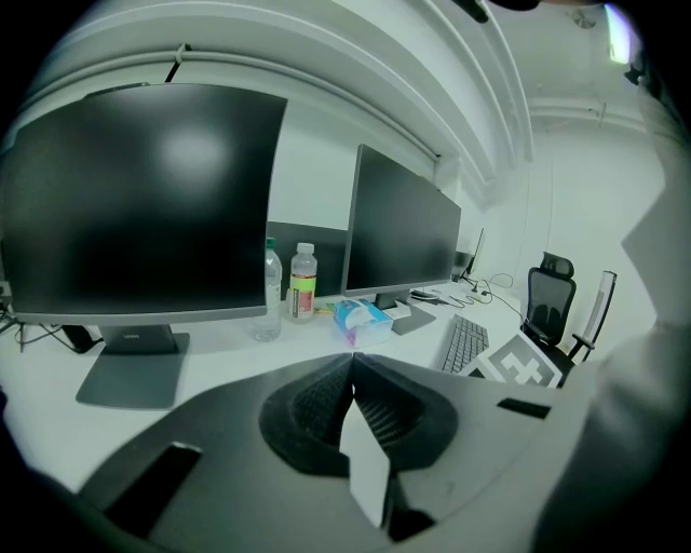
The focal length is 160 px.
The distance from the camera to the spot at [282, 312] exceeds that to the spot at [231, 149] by 12 in.
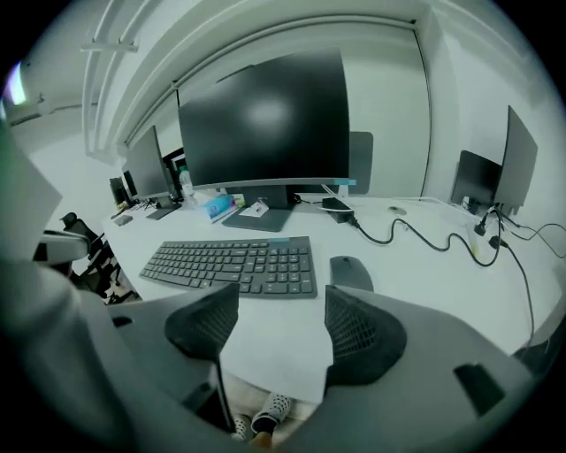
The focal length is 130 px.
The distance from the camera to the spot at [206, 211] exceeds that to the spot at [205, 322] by 15 in.
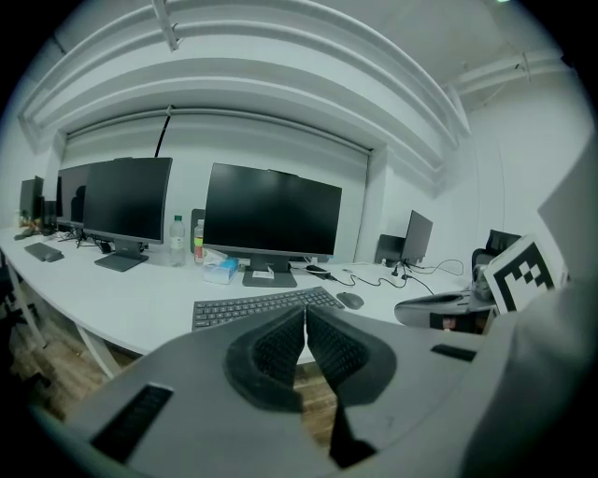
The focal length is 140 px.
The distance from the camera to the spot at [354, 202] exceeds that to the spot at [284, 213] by 25 in.
